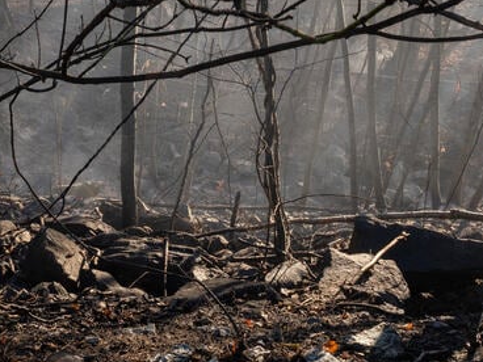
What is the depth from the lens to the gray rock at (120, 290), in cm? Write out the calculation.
Edges: (92, 279), (148, 295)
Physical span parallel to the image plane ≈ 37.4 cm
Span in pixels = √((148 - 92)² + (295 - 279)²) = 58 px
Focal length ≈ 700 px
Distance from the camera = focal length · physical span / span in pixels = 700 · 37.4 / 58 = 451.4 cm
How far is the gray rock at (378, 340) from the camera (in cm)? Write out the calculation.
Edges: (348, 336), (401, 354)
Physical span parallel to the image plane ≈ 27.4 cm
Span in pixels = √((401 - 348)² + (354 - 336)²) = 56 px
Distance from the camera = focal length · physical span / span in pixels = 700 · 27.4 / 56 = 342.5 cm
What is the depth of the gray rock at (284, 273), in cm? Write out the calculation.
Edges: (264, 283), (308, 267)
Physical span parallel to the image plane ≈ 30.8 cm
Span in pixels = √((308 - 264)² + (283 - 267)²) = 47 px
Distance from the camera = focal length · physical span / span in pixels = 700 · 30.8 / 47 = 458.7 cm
